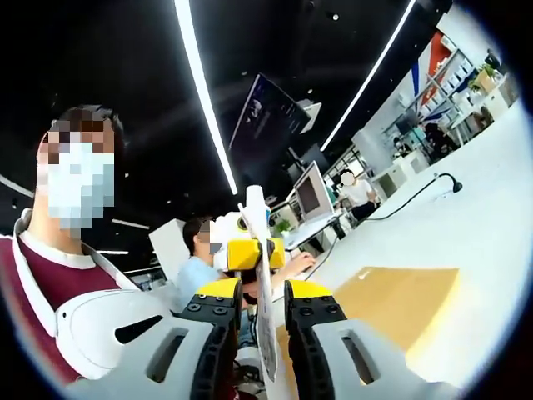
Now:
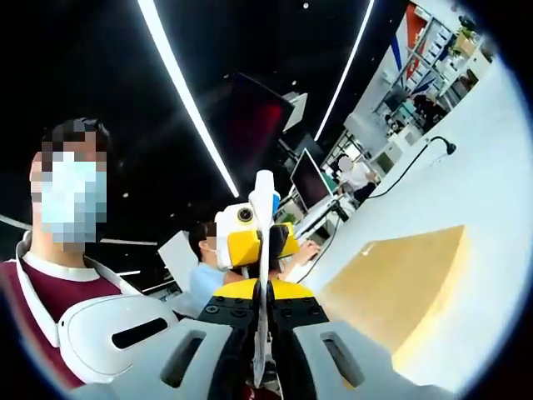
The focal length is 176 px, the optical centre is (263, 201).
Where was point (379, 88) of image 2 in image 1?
[392, 110]
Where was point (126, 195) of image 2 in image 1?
[126, 175]
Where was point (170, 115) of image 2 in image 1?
[182, 104]
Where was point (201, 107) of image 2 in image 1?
[215, 100]
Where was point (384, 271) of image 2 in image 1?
[378, 301]
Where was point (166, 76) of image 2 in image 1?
[184, 63]
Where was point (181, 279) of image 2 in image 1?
[168, 267]
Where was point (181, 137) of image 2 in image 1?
[189, 127]
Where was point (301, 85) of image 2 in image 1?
[316, 94]
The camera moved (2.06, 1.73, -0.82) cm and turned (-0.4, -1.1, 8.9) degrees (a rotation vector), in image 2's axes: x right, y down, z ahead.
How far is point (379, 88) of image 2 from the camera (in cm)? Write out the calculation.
Same point in image 1: (392, 110)
Lens distortion: too large to triangulate
Depth ≈ 357.9 cm
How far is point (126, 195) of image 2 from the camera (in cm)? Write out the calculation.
Same point in image 1: (126, 175)
Lens distortion: too large to triangulate
Depth ≈ 270.4 cm
